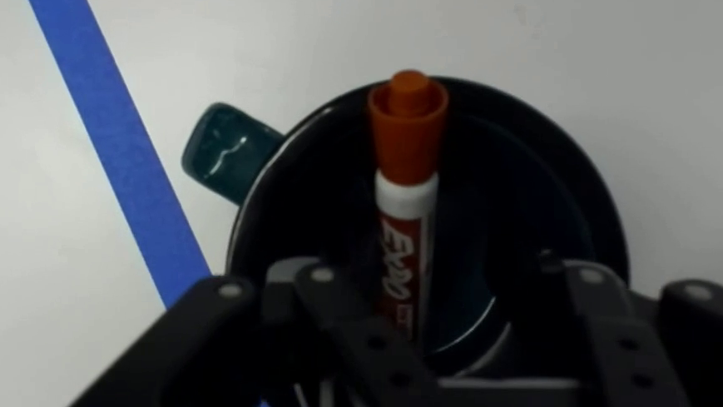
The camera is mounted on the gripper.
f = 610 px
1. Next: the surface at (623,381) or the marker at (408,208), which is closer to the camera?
The nearer one is the surface at (623,381).
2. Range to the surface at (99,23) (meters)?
0.255 m.
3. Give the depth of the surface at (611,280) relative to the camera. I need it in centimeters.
Looks like 13.1 cm.
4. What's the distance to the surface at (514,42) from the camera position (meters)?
Around 0.257 m.
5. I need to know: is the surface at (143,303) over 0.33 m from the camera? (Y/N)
N.
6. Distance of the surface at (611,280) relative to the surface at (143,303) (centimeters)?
Roughly 19.0 cm in a straight line.
